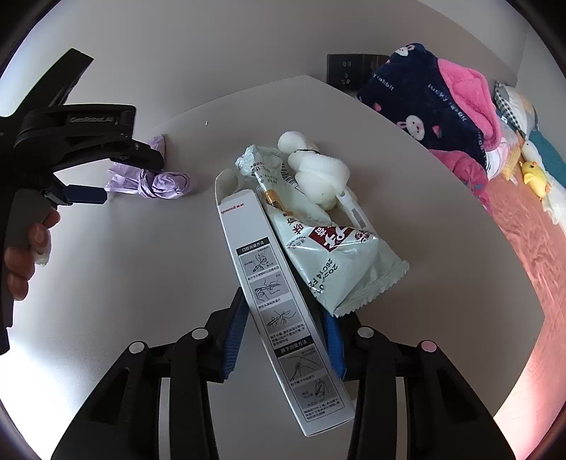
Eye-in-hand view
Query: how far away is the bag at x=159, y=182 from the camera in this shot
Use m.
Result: 0.159 metres
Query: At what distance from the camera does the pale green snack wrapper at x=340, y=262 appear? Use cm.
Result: 9.4 centimetres
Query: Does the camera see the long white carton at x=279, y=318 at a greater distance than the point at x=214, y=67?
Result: no
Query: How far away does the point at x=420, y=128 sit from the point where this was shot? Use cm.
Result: 26.7 centimetres
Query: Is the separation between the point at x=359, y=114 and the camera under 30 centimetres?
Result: yes
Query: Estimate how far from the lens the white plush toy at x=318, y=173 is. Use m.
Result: 0.124 metres
